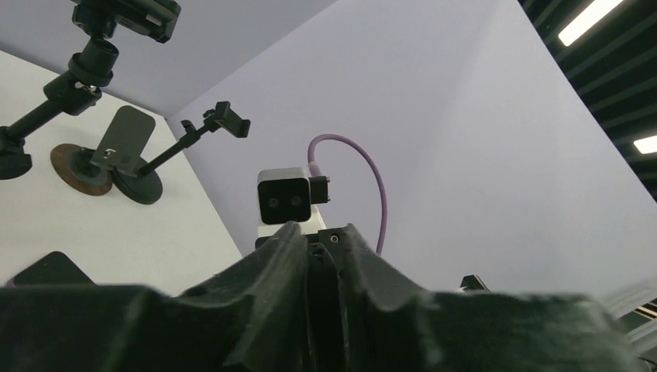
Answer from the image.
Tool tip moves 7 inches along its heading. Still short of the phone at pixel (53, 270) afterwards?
no
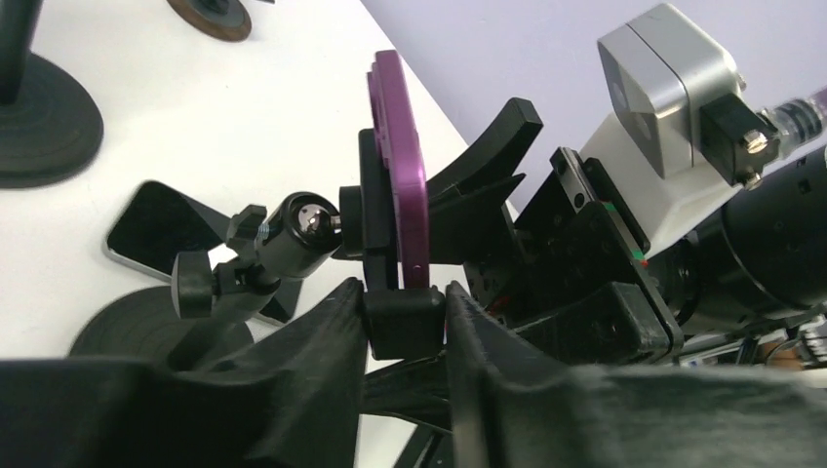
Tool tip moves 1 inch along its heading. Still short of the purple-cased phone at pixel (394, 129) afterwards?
no
